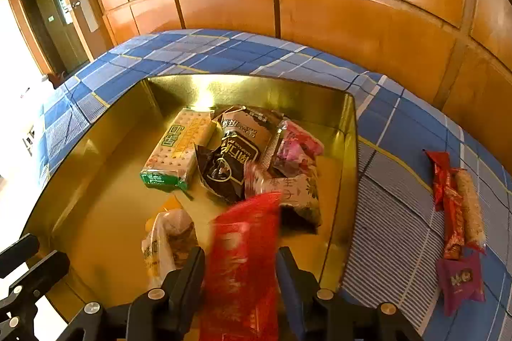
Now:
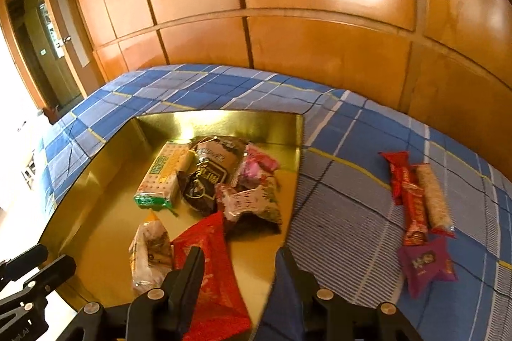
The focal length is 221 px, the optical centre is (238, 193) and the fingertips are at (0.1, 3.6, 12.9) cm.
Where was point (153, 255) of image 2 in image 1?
[177, 254]
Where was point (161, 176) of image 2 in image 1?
[175, 149]
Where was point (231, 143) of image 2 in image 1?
[263, 115]
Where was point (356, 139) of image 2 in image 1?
[397, 130]
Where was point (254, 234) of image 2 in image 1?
[285, 231]
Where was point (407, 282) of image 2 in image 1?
[443, 299]
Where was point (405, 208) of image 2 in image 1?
[446, 216]
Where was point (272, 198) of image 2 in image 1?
[314, 192]
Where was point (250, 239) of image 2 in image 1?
[282, 238]
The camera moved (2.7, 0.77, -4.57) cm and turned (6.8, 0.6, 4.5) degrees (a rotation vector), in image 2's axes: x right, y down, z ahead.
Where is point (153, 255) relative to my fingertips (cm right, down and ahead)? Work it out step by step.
In image 1: (177, 254)
Lens distortion: small
Without the rotation = (177, 254) rotated by (-6.8, -0.6, -4.5) degrees = (178, 289)
Shift in y = 289 - 255 = 34 px
Pixels from centre = 289 - 193 = 96 px
Depth = (focal length · move down - pixels from centre · move ahead) / shift = (221 · 0.77 - 96 · (-4.57)) / 34 = (170.17 - (-438.72)) / 34 = 608.89 / 34 = 17.9 cm
Right of the camera ≈ -7.6 cm
Down from the camera ≈ 5.5 cm
Offset = (right, down, depth) - fingertips = (-7.6, 5.5, 17.9) - (0.1, 3.6, 12.9) = (-7.7, 1.9, 5.0) cm
Between the fingers? no
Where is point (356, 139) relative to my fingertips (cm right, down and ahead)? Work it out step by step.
In image 1: (397, 130)
Lens distortion: too large to triangulate
Depth ≈ 27.6 cm
Right of the camera ≈ 16.7 cm
Down from the camera ≈ -7.7 cm
Offset = (right, down, depth) - fingertips = (16.7, -7.7, 27.6) - (0.1, 3.6, 12.9) = (16.6, -11.3, 14.7) cm
Between the fingers? no
